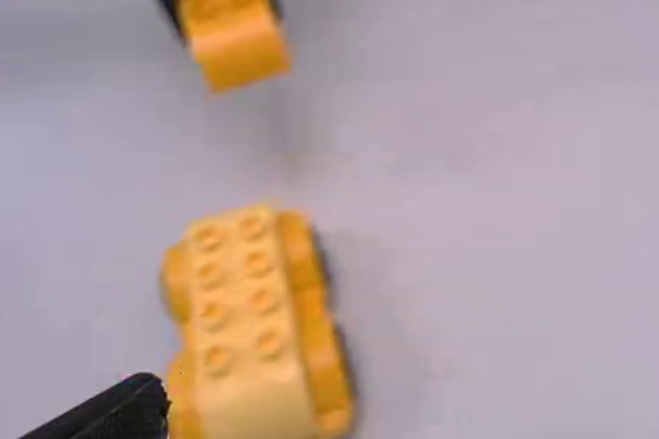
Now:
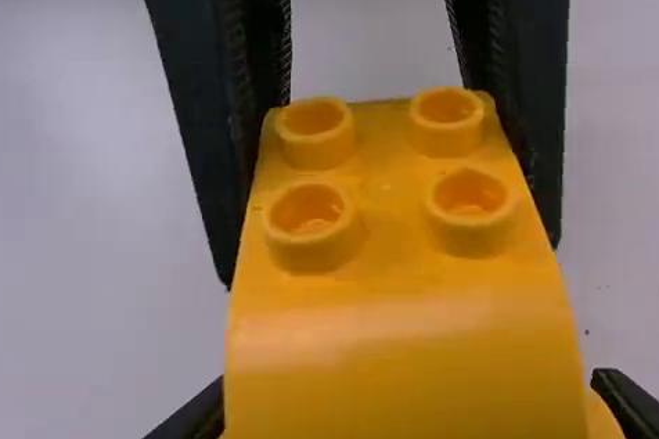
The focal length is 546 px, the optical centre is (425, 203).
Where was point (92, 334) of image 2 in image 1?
[63, 349]
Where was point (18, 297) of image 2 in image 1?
[5, 341]
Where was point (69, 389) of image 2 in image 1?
[62, 379]
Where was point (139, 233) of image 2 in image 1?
[68, 286]
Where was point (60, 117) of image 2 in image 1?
out of view
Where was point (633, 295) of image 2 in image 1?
[357, 256]
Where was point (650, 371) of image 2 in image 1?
[363, 293]
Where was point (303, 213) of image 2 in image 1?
moved
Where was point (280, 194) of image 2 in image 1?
moved
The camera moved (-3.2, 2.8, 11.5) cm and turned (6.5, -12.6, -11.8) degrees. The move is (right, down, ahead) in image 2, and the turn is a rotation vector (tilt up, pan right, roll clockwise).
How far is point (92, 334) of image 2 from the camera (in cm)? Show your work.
In image 1: (63, 349)
Lens distortion: small
With the camera's turn undone = (63, 349) rotated by (-6.5, 12.6, 11.8) degrees = (183, 336)
Disparity in x = 183 - 92 = 91 px
Pixels from centre = 183 - 425 = -242 px
Depth = (focal length * move right - pixels from centre * move ahead) / disparity = (546 * (-3.2) - (-242) * 11.5) / 91 = (-1747.2 - (-2783)) / 91 = 1035.8 / 91 = 11.4 cm
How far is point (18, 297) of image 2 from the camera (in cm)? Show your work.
In image 1: (5, 341)
Lens distortion: small
With the camera's turn undone = (5, 341) rotated by (-6.5, 12.6, 11.8) degrees = (141, 317)
Disparity in x = 141 - 18 = 123 px
Pixels from centre = 141 - 425 = -284 px
Depth = (focal length * move right - pixels from centre * move ahead) / disparity = (546 * (-3.2) - (-284) * 11.5) / 123 = (-1747.2 - (-3266)) / 123 = 1518.8 / 123 = 12.3 cm
